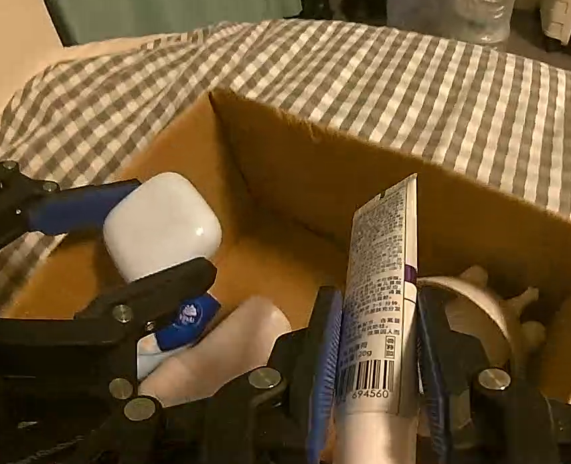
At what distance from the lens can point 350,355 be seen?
10.3 centimetres

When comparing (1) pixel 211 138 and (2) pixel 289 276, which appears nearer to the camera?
(1) pixel 211 138

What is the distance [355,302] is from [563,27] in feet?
5.81

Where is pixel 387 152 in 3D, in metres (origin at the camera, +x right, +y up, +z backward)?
(0.044, 0.034, -0.171)

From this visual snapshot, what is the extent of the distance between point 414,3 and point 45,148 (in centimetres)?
154.3

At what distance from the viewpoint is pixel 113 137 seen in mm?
316

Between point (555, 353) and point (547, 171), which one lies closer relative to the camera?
point (555, 353)

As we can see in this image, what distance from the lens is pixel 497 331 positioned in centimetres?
16.3

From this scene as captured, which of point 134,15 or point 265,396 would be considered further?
point 134,15

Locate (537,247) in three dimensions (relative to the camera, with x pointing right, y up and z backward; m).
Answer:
(0.105, -0.008, -0.151)

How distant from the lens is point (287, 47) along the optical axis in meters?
0.39

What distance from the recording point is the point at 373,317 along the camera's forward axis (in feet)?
0.35

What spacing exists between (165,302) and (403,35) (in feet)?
1.25

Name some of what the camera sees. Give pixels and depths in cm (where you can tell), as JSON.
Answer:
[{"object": "case", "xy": [161, 226], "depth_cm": 16.0}, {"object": "tape roll", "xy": [472, 300], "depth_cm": 17.4}, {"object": "box", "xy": [513, 206], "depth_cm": 14.5}, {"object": "tube", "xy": [382, 313], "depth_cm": 10.8}, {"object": "pack", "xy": [181, 323]}]

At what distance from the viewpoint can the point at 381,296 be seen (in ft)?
0.37

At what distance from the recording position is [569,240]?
0.446 feet

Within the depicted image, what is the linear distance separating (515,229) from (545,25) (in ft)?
5.67

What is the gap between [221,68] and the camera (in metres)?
0.38
